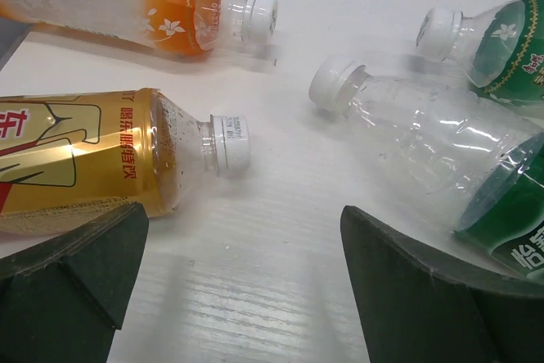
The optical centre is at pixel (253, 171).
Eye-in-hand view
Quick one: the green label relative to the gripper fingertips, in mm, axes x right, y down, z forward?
[124, 1, -2]
